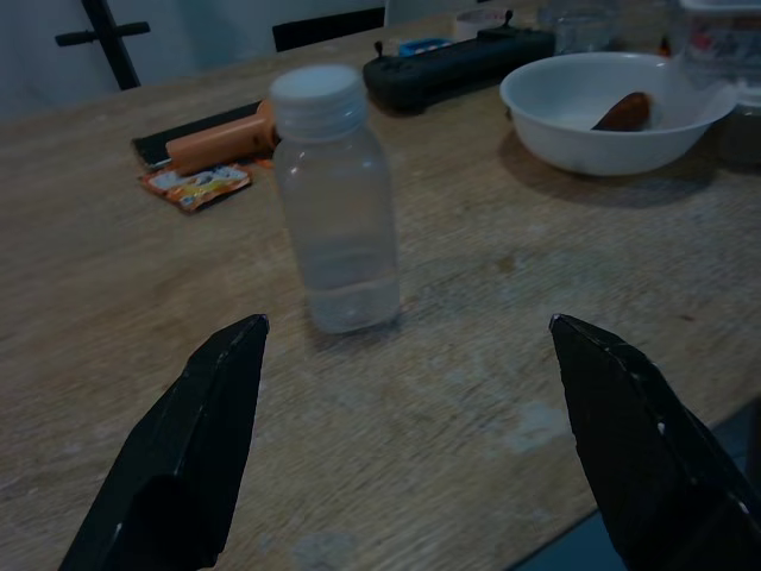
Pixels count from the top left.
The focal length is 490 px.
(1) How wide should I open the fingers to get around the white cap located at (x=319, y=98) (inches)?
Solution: 1.4
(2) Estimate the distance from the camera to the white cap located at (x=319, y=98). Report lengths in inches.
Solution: 7.1
